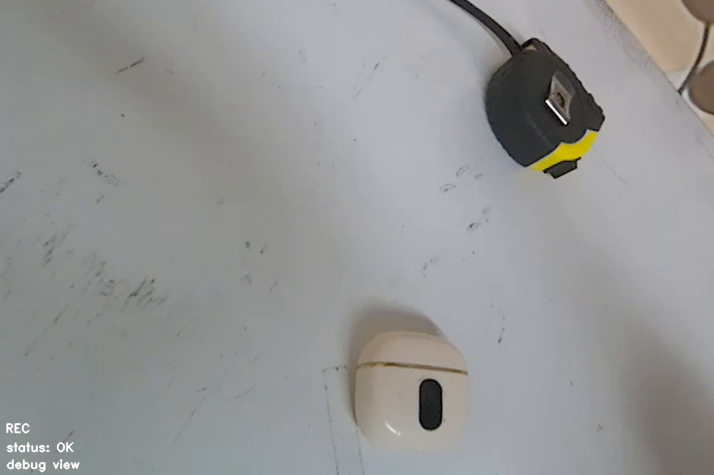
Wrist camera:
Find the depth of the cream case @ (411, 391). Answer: around 26.2 cm
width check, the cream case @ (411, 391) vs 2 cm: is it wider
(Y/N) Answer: Y
